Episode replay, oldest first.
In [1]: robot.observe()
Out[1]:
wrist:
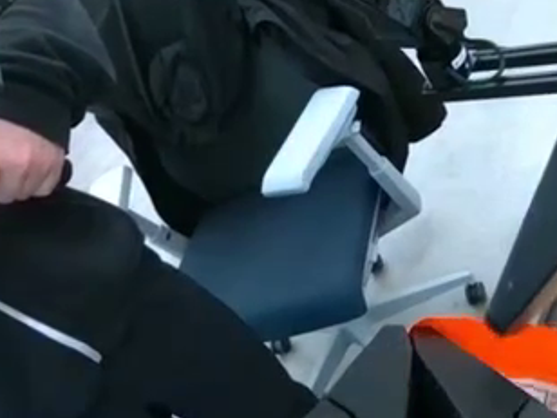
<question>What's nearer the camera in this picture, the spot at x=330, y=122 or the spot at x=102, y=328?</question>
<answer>the spot at x=102, y=328</answer>
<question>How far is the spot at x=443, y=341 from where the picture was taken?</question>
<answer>3.6 inches</answer>
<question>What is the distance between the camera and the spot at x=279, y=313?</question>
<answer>43.6 inches</answer>
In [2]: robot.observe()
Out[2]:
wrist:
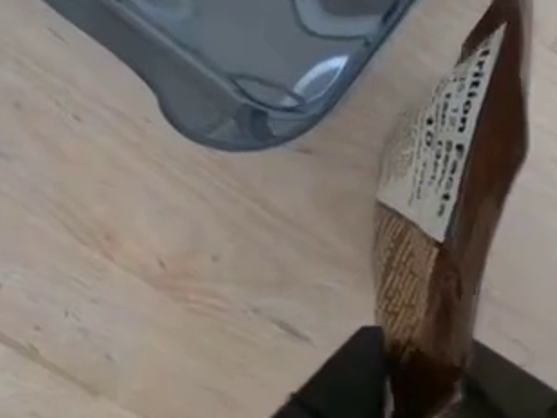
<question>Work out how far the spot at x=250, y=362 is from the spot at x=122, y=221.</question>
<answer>2.7 inches</answer>
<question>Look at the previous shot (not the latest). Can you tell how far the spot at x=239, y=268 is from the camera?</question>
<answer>49.2 inches</answer>
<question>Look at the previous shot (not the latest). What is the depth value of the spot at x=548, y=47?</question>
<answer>28.1 inches</answer>
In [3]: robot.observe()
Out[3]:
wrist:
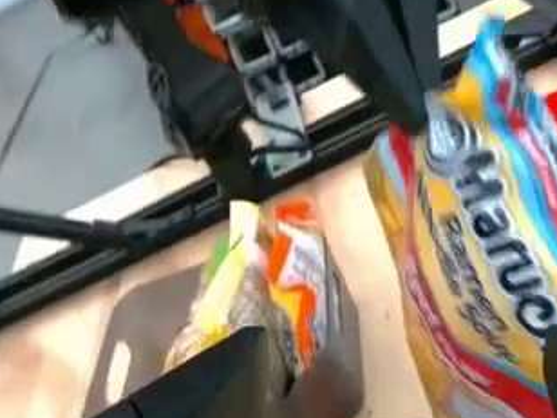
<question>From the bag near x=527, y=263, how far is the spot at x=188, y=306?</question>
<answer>16.4 inches</answer>
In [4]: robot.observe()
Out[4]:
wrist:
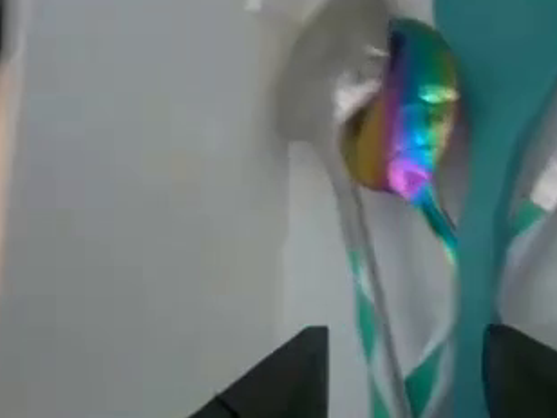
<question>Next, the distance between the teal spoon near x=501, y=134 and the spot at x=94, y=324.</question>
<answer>3.6 inches</answer>
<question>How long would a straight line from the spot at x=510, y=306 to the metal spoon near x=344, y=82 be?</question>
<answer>2.5 inches</answer>
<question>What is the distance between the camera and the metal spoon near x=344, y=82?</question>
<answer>5.4 inches</answer>
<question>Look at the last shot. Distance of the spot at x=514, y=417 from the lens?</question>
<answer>3.3 inches</answer>
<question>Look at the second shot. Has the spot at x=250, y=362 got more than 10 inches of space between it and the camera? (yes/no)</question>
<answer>no</answer>
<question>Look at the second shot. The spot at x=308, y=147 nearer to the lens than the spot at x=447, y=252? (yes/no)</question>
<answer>no</answer>
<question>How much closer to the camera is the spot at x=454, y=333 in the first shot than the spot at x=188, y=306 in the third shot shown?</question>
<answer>16.7 inches</answer>
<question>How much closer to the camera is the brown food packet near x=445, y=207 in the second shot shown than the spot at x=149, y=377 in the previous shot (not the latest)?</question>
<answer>16.5 inches</answer>
